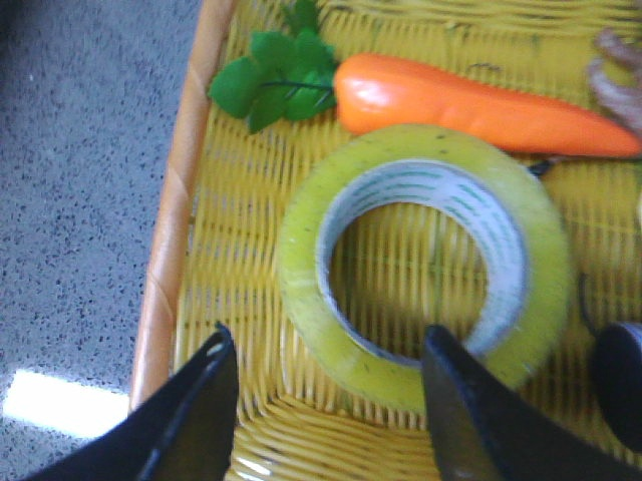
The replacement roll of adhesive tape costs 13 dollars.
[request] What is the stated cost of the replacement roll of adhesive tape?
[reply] 13 dollars
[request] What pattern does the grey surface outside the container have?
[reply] Speckled with small dots
[request] camera to the orange carrot at [482, 106] distance pls
[reply] Seen from the camera, the orange carrot at [482, 106] lies at a depth of 23.1 cm.
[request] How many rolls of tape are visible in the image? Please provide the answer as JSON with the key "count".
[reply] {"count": 1}
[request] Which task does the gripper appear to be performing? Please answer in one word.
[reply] Grasping
